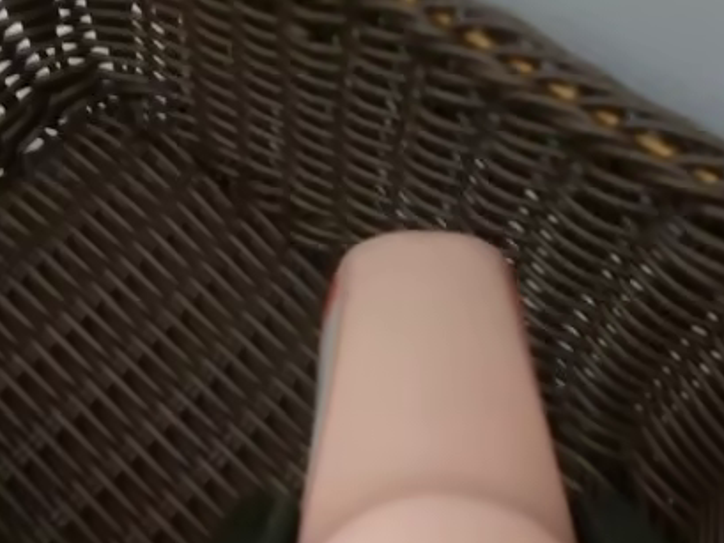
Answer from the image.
distance camera point (524,66)
Answer in inches. Answer in JSON.
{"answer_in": 9.9}
Point (590,114) vs point (73,119): is the first one farther from the camera? Answer in JSON.
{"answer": false}
What distance separates point (696,105) from the camera? Answer in inches. Answer in JSON.
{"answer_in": 12.6}
Using depth, how far is point (696,105) from point (590,114)? Answer in inches. Answer in JSON.
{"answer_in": 3.6}
How far off is point (38,188) from whoever took this picture? Answer in inches. Answer in JSON.
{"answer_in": 13.8}
For this image, determine the depth of point (620,30). Answer in inches. Answer in JSON.
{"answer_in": 12.8}
I'm checking: point (126,110) further than 30 in from the camera? Answer in JSON.
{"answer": false}
